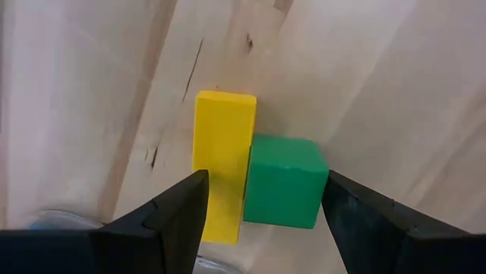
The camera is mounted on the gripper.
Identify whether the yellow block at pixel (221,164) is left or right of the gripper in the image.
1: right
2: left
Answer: 2
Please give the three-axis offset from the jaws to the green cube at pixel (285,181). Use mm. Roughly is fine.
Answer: right by 6mm, up by 7mm, back by 12mm
